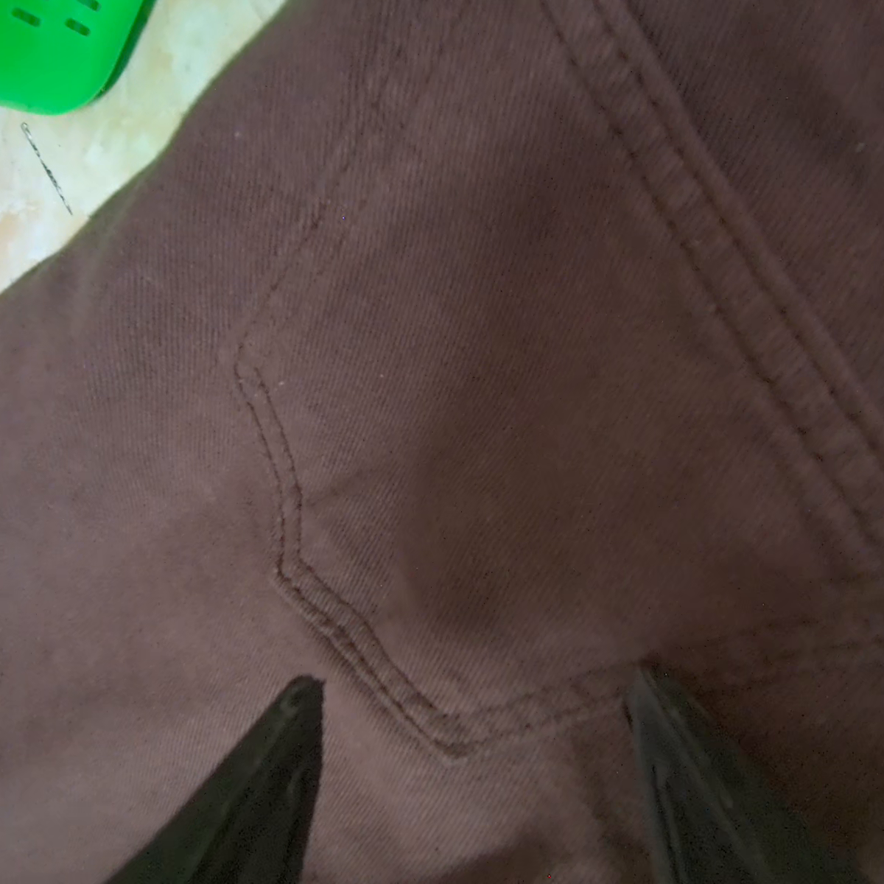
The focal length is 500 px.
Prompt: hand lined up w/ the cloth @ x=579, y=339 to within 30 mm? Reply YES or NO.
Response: NO.

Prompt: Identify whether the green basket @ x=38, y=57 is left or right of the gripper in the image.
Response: From what I can see, left.

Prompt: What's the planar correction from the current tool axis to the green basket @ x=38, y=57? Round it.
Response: The gripper should go 5 in to the left and 5 in up.

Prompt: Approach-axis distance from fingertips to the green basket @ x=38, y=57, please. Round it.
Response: That'd be 4 in.

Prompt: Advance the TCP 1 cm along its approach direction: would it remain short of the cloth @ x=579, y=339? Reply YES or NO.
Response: YES.

